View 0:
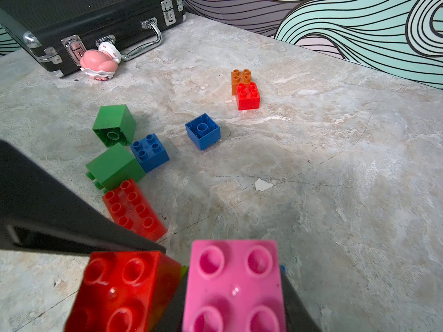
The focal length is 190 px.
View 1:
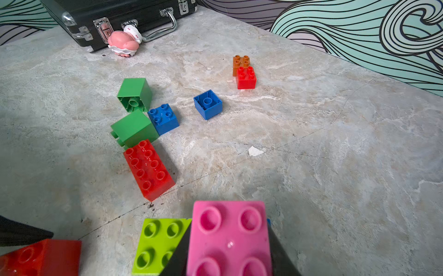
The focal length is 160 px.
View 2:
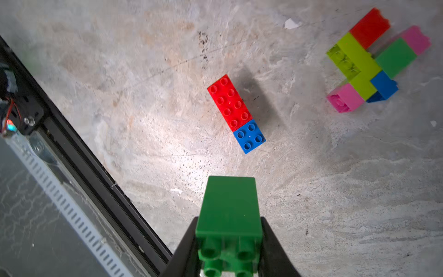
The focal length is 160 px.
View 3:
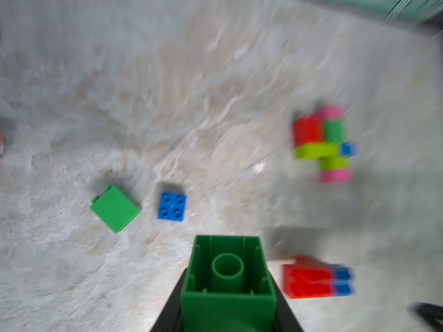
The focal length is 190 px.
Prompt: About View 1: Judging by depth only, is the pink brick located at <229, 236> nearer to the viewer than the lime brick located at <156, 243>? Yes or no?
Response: yes

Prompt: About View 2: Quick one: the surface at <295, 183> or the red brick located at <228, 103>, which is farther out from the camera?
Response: the surface at <295, 183>

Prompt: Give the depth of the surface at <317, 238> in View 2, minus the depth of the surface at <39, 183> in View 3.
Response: 0.041 m

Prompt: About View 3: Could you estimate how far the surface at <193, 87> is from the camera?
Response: around 0.287 m

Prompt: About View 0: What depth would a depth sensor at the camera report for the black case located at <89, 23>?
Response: around 0.327 m

